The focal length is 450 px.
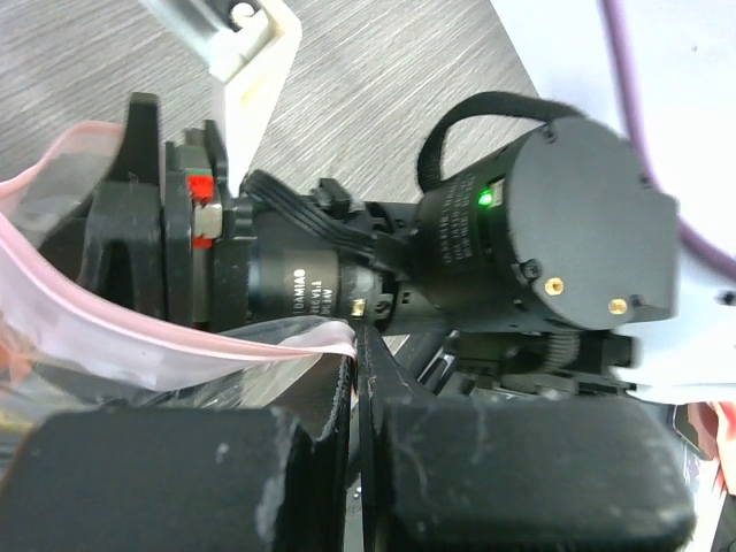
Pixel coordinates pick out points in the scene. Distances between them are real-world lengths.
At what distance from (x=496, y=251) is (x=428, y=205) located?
0.041 meters

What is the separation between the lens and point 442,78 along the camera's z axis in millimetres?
430

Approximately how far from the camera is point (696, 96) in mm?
473

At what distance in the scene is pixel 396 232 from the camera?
0.169 metres

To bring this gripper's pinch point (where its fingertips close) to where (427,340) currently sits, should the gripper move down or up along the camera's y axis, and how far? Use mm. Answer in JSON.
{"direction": "down", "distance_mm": 38}

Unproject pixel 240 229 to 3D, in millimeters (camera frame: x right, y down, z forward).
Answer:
(-35, -13, 122)

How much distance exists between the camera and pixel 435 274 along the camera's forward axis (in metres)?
0.145

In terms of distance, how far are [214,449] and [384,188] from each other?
363mm

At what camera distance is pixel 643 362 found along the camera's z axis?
0.185 metres

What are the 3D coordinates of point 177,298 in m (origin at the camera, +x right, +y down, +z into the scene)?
(-0.044, 0.005, 0.103)

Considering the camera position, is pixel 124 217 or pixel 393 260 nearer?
pixel 124 217

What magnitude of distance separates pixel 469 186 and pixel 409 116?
302 millimetres

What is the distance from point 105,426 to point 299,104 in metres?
0.344

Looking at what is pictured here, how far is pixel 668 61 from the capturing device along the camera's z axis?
1.530ft

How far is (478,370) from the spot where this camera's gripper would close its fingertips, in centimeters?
8.0

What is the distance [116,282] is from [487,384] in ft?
0.546

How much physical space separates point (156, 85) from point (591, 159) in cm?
27.5

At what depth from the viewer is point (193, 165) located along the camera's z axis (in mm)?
121

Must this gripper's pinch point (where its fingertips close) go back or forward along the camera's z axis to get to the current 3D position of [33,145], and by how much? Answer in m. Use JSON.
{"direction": "forward", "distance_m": 0.100}

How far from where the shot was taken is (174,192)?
10.2 centimetres

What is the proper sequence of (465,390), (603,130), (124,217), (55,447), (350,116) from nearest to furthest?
(55,447), (124,217), (603,130), (350,116), (465,390)

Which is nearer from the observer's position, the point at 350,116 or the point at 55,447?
the point at 55,447

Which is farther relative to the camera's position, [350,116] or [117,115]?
[350,116]

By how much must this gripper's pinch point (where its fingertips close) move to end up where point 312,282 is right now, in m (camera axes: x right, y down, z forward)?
(-0.016, -0.017, 0.002)

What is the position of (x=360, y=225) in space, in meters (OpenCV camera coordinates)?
(-0.003, -0.019, 0.165)

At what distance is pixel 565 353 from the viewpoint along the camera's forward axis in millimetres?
180

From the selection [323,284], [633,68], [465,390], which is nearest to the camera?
[323,284]
